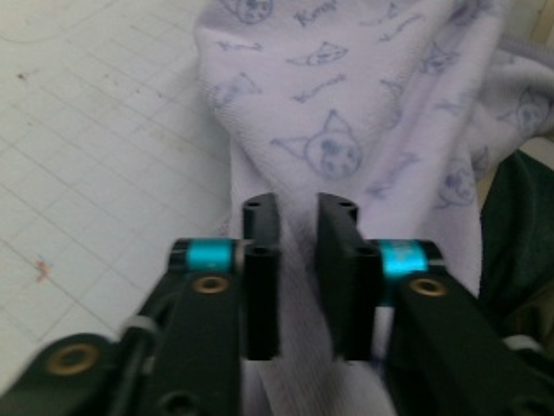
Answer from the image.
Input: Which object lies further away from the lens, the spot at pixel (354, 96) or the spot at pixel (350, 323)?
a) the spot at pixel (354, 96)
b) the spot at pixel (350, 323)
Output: a
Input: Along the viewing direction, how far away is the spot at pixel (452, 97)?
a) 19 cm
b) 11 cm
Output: a
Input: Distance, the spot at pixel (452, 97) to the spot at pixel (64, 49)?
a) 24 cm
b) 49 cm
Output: a
